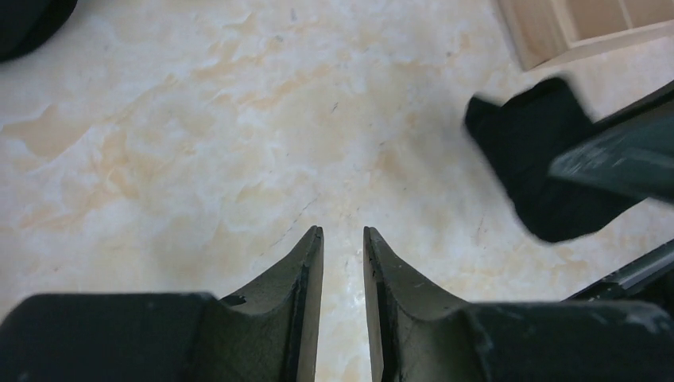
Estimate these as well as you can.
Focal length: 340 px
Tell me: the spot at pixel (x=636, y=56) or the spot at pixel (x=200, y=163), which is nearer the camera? The spot at pixel (x=200, y=163)
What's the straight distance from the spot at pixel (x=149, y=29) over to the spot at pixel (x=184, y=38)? Around 2.3 centimetres
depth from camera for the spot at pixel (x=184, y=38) Around 24.4 centimetres
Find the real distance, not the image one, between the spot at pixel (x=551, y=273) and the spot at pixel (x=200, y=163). Around 33.9 centimetres
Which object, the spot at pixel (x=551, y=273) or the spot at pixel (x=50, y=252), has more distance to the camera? The spot at pixel (x=551, y=273)
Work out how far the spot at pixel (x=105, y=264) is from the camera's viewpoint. Around 20.8 centimetres
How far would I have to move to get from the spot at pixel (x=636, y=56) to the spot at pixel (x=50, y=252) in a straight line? Around 65.1 centimetres
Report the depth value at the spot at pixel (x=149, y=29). Around 23.6 centimetres
